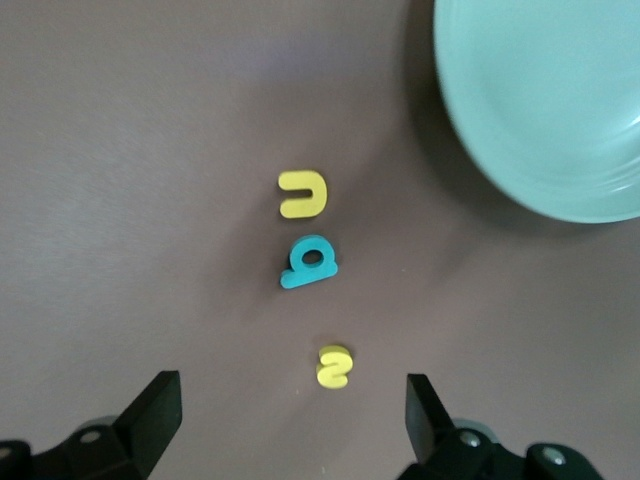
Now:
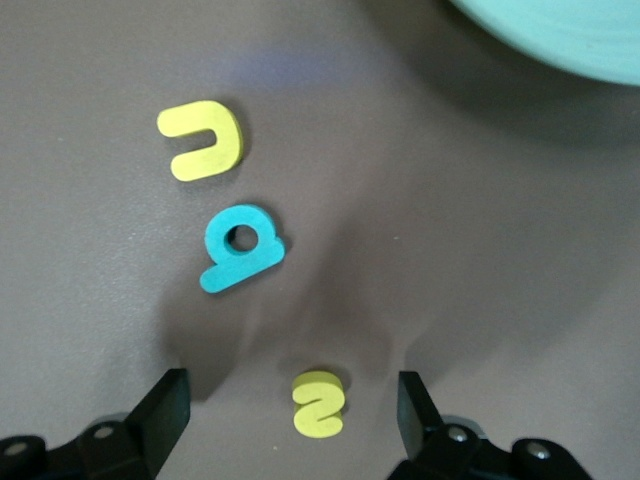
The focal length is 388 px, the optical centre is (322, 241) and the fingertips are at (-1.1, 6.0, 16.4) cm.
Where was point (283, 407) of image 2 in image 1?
[309, 364]
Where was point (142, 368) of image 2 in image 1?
[225, 326]
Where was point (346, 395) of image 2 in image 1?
[354, 363]
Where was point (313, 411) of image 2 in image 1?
[331, 370]
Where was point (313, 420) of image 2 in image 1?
[329, 376]
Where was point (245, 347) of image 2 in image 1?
[294, 323]
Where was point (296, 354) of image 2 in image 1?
[326, 332]
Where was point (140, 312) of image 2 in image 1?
[235, 290]
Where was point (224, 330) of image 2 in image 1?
[285, 311]
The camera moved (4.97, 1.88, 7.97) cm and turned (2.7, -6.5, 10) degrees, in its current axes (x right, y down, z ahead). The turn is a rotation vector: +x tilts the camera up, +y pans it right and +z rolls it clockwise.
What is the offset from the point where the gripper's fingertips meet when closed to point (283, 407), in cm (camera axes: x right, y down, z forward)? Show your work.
In image 1: (309, 364)
Lens distortion: small
With the camera's turn undone = (309, 364) rotated by (-2.7, 6.5, -10) degrees = (377, 382)
Parallax in x = 377 - 283 = 94 px
Pixels from centre = 377 - 322 = 55 px
Depth = (focal length * move right - pixels from centre * move ahead) / parallax = (388 * 4.97 - 55 * 7.97) / 94 = (1928.36 - 438.35) / 94 = 1490.01 / 94 = 15.9 cm
Right of the camera = (x - centre x) * depth / focal length = (283 - 322) * 15.9 / 388 = -1.6 cm
Down from the camera = (y - centre y) * depth / focal length = (407 - 241) * 15.9 / 388 = 6.8 cm
From the fingertips = (right, down, depth) - fingertips = (-1.6, 6.8, 15.9) - (-1.1, 6.0, 16.4) = (-0.5, 0.8, -0.5) cm
Would closing now pinch that exact spot? yes
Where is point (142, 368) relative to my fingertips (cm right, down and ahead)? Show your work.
In image 1: (225, 326)
Lens distortion: small
With the camera's turn undone = (225, 326) rotated by (-2.7, 6.5, -10) degrees = (287, 355)
Parallax in x = 287 - 142 = 145 px
Pixels from centre = 287 - 322 = -35 px
Depth = (focal length * move right - pixels from centre * move ahead) / parallax = (388 * 4.97 - (-35) * 7.97) / 145 = (1928.36 - (-278.95)) / 145 = 2207.31 / 145 = 15.2 cm
Right of the camera = (x - centre x) * depth / focal length = (142 - 322) * 15.2 / 388 = -7.1 cm
Down from the camera = (y - centre y) * depth / focal length = (368 - 241) * 15.2 / 388 = 5.0 cm
From the fingertips = (right, down, depth) - fingertips = (-7.1, 5.0, 15.2) - (-1.1, 6.0, 16.4) = (-6.0, -1.0, -1.2) cm
Would closing now pinch that exact spot? no
